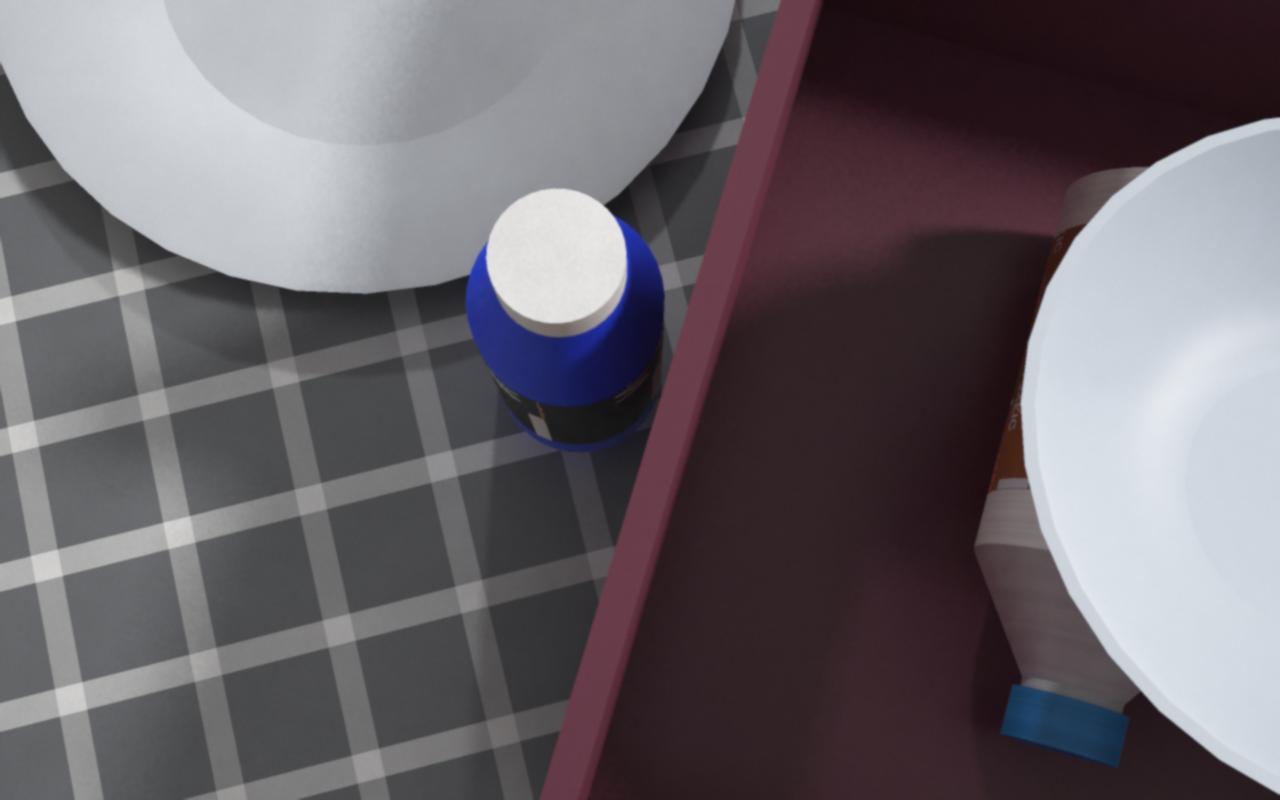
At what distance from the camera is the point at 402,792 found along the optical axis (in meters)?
0.426

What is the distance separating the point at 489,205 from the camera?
44.5 centimetres

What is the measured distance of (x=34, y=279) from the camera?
45.4cm

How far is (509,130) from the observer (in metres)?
0.454

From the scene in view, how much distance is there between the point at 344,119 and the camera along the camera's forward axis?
1.507 ft

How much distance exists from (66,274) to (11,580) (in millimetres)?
91

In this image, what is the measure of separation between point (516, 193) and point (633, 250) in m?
0.101

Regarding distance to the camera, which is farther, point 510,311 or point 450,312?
point 450,312

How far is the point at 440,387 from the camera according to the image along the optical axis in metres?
0.448

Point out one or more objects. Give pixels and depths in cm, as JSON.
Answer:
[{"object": "bottle", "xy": [569, 320], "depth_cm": 32.5}]

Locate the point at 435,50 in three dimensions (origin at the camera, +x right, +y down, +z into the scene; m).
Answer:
(-0.062, -0.106, 0.463)

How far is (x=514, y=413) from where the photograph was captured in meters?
0.421

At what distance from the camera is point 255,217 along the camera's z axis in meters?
0.445

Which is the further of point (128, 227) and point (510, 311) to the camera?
point (128, 227)

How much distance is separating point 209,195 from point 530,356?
14.9cm

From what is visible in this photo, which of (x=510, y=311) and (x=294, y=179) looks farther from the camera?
(x=294, y=179)

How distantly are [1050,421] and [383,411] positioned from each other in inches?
7.78

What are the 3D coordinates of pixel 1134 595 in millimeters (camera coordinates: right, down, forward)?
(111, 44, 343)
